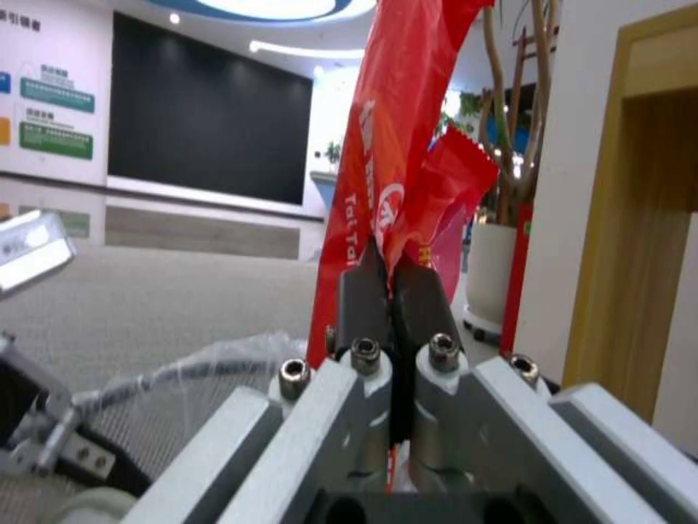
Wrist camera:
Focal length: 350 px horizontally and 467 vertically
Measured from the camera, the farther of point [683, 330] and point [565, 152] is point [565, 152].
From the lens, point [566, 287] is about 128.3 cm away.
Between point [622, 260] and point [667, 75], the lens is nearest to point [667, 75].
Measured from the camera, point [657, 41] is 57.6 cm away.
The distance from the camera to point [683, 76] is 54.7 cm.
